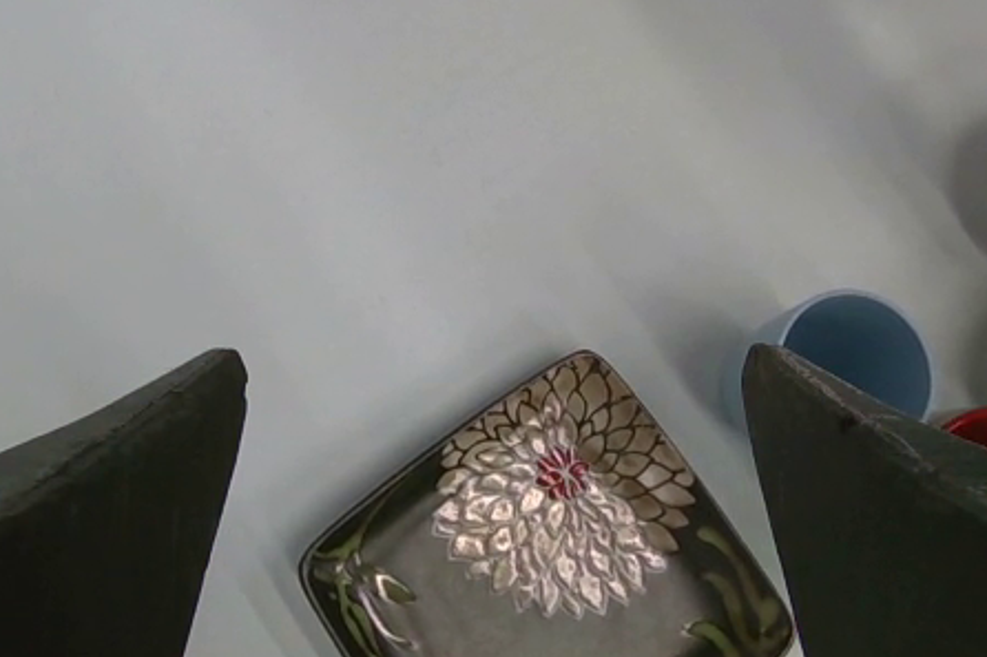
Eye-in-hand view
Input: Viewed in portrait after an anticlockwise quarter-turn, does the light-blue cup lie toward the top or bottom?
A: top B: bottom
Output: A
Input: If the light-blue cup were pushed sideways toward the image's nearest edge, would it go right or left?
A: left B: right
Output: B
